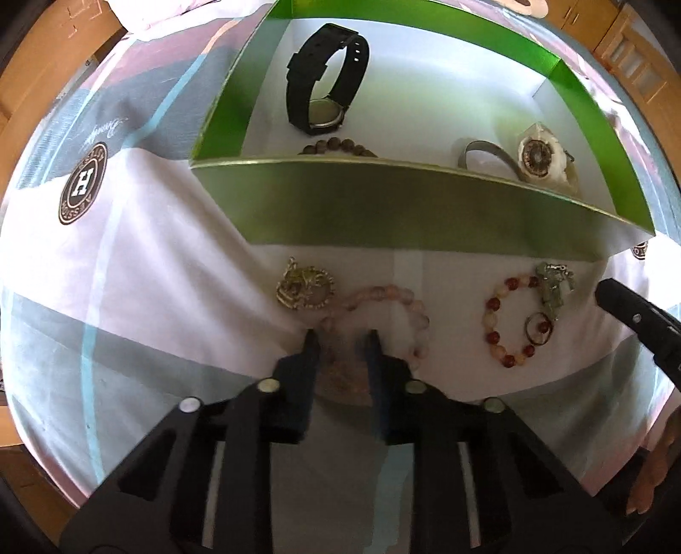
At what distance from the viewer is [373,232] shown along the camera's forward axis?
117mm

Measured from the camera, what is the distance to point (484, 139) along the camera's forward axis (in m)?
0.162

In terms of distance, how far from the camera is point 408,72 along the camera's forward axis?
6.94 inches

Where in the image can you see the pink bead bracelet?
[382, 317]

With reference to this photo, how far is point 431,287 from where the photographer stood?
0.133m

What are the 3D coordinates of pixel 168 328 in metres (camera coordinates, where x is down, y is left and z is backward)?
(0.031, 0.095, -0.120)

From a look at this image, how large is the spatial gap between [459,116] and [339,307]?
6.81 inches

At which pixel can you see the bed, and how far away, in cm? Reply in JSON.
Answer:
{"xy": [140, 272], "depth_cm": 12.5}

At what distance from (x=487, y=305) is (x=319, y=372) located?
9.9cm

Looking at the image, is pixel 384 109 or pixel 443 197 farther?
pixel 384 109

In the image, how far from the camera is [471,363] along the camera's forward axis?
0.407 ft

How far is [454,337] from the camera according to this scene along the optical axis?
0.127 meters

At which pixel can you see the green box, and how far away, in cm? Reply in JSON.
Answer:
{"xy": [408, 208], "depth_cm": 9.1}

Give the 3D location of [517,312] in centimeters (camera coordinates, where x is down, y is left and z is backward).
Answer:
(2.5, -10.8, -13.2)

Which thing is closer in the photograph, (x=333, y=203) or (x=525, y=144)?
(x=333, y=203)

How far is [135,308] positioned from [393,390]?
147 mm

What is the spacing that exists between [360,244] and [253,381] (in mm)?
87

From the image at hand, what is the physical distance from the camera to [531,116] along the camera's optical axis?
0.180 m

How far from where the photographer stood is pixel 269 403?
7.1cm

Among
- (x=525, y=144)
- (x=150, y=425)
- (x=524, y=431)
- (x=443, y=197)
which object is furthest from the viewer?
(x=525, y=144)
